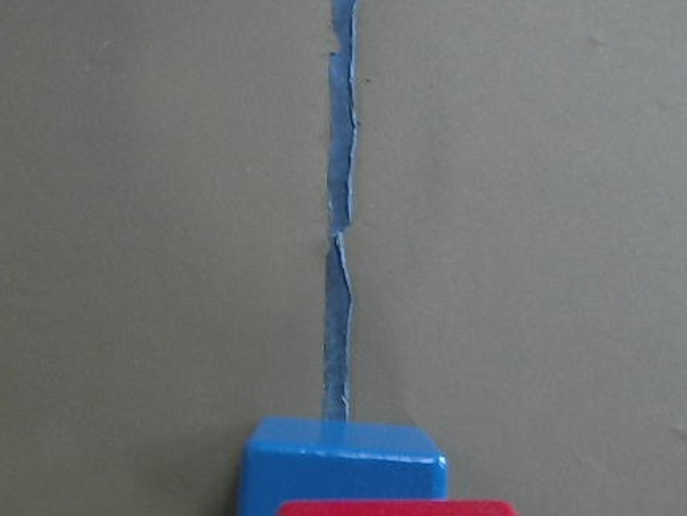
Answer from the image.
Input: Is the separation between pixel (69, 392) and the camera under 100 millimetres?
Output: no
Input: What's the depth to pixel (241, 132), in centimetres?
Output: 23.3
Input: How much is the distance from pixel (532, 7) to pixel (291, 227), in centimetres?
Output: 10.5
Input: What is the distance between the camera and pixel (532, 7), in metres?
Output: 0.238
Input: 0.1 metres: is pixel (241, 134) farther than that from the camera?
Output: yes
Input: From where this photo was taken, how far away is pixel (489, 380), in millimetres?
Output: 229
